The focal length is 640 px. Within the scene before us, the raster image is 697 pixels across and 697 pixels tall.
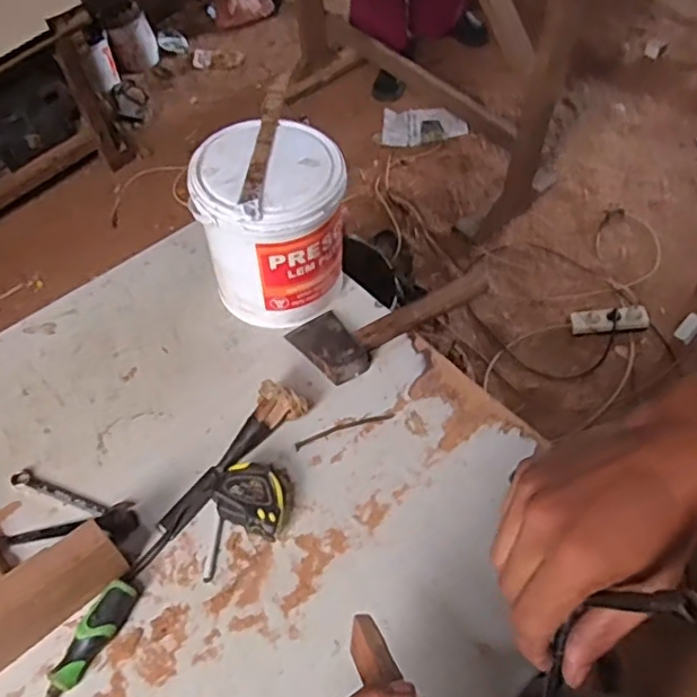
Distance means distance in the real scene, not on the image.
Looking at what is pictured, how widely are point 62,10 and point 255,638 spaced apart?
1.656m

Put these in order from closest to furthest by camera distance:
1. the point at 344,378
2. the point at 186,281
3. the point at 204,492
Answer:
the point at 204,492
the point at 344,378
the point at 186,281

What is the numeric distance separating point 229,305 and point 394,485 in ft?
1.083

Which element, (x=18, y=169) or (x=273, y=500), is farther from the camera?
(x=18, y=169)

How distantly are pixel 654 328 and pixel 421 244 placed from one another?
2.240 ft

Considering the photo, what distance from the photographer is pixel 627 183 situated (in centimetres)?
198.5

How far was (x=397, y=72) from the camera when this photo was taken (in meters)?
2.123

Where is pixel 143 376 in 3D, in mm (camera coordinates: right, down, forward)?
(-260, 35, 813)

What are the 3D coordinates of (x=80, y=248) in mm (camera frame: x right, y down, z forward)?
(-844, -314, 2016)

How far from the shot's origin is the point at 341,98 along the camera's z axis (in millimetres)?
2296

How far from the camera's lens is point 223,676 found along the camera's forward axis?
61.4 centimetres

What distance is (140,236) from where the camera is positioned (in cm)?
204.8

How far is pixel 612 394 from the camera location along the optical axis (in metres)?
1.602

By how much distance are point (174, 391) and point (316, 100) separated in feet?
6.031

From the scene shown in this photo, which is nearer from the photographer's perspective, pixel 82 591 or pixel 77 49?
pixel 82 591

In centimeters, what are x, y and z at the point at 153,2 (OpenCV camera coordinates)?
(-73.0, -129.6, 240.0)

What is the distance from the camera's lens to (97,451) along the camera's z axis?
75.1cm

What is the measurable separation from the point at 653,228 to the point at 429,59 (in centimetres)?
111.8

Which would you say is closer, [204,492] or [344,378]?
[204,492]

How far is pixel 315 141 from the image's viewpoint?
77.5 cm

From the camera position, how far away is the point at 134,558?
2.226ft

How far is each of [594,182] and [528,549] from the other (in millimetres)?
1894

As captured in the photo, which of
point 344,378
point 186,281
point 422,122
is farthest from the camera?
point 422,122
